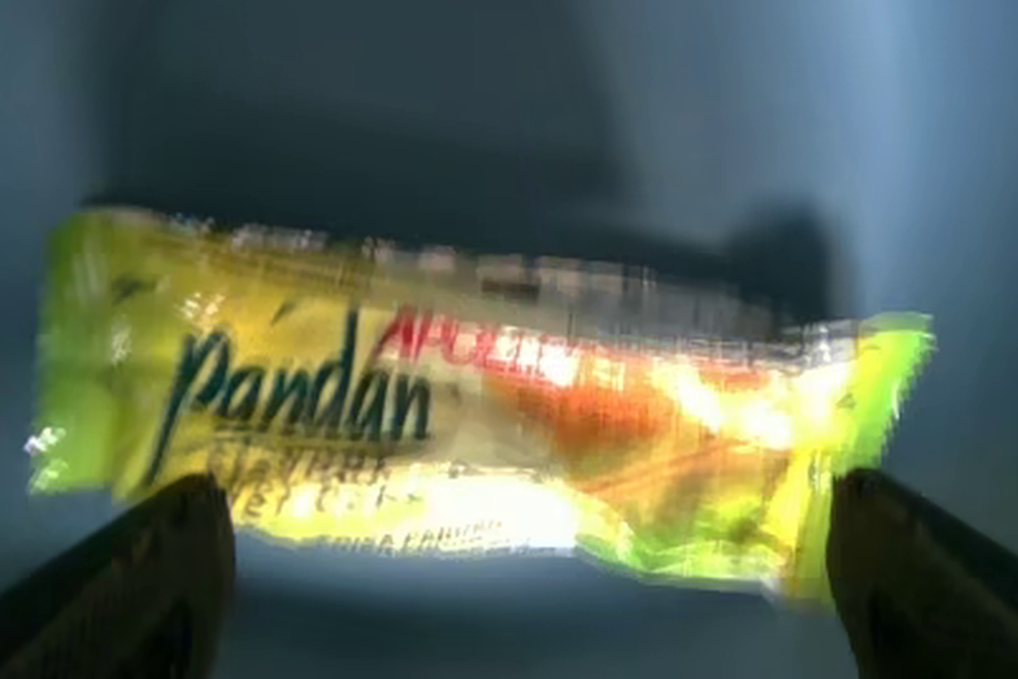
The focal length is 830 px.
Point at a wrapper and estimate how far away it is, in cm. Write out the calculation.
Location: (419, 416)
Endpoints: (42, 355), (867, 464)
Apparent size = √((867 - 42)² + (464 - 355)²) = 832 px
Actual size ≈ 12.5 cm
Depth = focal length · actual size / apparent size = 830 · 12.5 / 832 = 12.5 cm
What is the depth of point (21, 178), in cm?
11.7
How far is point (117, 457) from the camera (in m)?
0.117
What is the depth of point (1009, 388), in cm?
12.9
